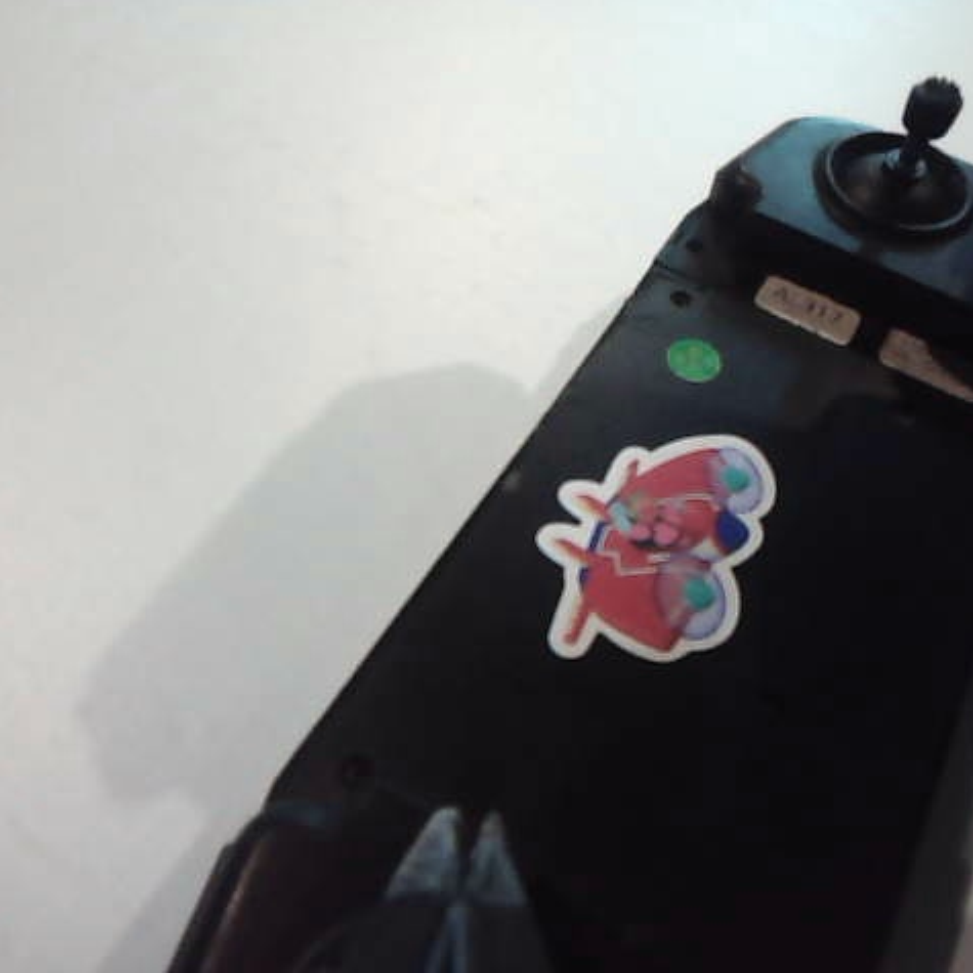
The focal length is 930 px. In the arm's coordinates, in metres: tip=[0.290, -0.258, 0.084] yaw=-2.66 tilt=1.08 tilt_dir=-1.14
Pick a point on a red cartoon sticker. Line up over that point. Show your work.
Red cartoon sticker: pixel (660, 547)
Spot straight below the gripper: (456, 930)
Gap right in the image ≈ 0.027 m
Gap up in the image ≈ 0.052 m
Image right, in the arm's axes = (cos(yaw), sin(yaw)) = (cos(-2.66), sin(-2.66)) = (-0.886, -0.463)
Image up, in the arm's axes = (-sin(yaw), cos(yaw)) = (0.463, -0.886)
Move = gap right · image right + gap up · image up = 0.027 · (-0.886, -0.463) + 0.052 · (0.463, -0.886) = (0.000, -0.059) m
New position = tip + move = (0.290, -0.258) + (0.000, -0.059) = (0.290, -0.317) m
Length of the move = √(0.000² + (-0.059)²) = 0.059 m
Lined up before moving (within 0.02 m)? 0.059 ≥ 0.02, so no
